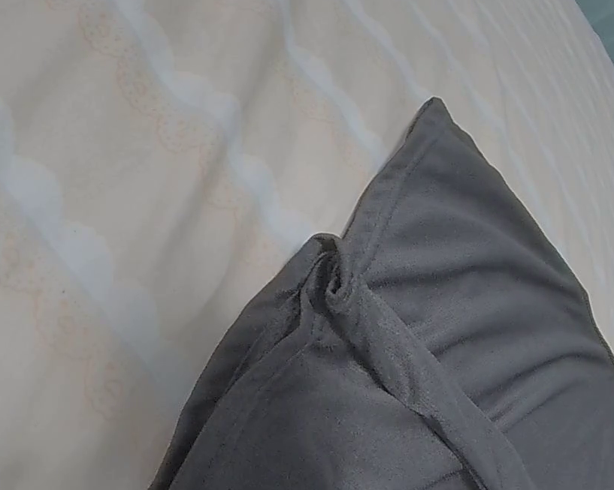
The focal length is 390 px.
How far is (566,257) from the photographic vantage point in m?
0.341

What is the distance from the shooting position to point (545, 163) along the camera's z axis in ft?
1.193

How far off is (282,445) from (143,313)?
0.072m

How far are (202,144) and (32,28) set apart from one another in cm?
8.5

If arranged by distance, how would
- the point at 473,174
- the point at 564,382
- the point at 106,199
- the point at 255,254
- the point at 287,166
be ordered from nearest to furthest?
the point at 106,199, the point at 255,254, the point at 287,166, the point at 473,174, the point at 564,382

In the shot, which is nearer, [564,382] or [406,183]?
[406,183]

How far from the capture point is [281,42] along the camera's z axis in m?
0.197

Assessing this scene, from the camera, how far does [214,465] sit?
11.8 cm

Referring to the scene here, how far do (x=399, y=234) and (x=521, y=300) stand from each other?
12.6 cm

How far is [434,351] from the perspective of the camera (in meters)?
0.190

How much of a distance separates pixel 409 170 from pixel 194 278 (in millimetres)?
138

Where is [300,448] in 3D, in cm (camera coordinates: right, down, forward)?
(-0.1, 7.8, 13.7)

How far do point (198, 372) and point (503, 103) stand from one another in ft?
1.141

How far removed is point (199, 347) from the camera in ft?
0.433

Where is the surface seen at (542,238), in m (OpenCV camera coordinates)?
(0.179, -0.012, 0.282)

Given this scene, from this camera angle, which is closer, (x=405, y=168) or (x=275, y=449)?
(x=275, y=449)

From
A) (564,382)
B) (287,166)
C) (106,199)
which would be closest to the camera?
(106,199)

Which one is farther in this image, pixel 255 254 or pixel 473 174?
pixel 473 174

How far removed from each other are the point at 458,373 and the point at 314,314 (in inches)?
3.93

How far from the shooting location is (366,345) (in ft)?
0.535

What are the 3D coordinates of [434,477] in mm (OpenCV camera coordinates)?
(67, 111, 168)

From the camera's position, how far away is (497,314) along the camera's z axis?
234 millimetres

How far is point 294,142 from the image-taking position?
182mm
